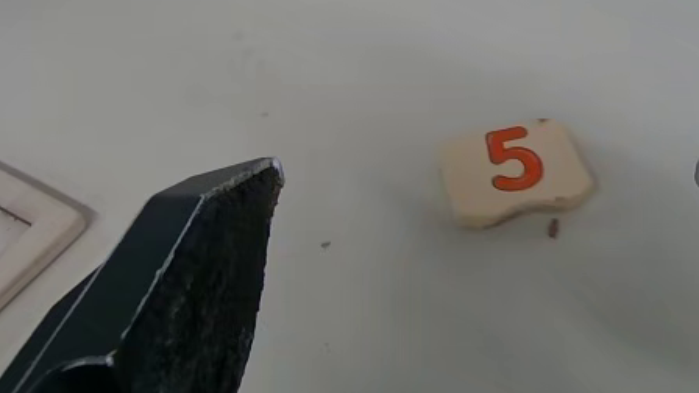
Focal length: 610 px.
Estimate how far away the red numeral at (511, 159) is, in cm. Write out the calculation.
Real size ≈ 1.2 cm
Edge pixels: (492, 162), (537, 156)
Apparent size = sqrt((537 - 492)^2 + (162 - 156)^2) = 45 px
Distance = focal length * real size / apparent size = 610 * 1.2 / 45 = 16.3 cm
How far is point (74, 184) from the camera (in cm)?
15.8
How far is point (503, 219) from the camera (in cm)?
14.8
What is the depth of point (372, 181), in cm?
15.6
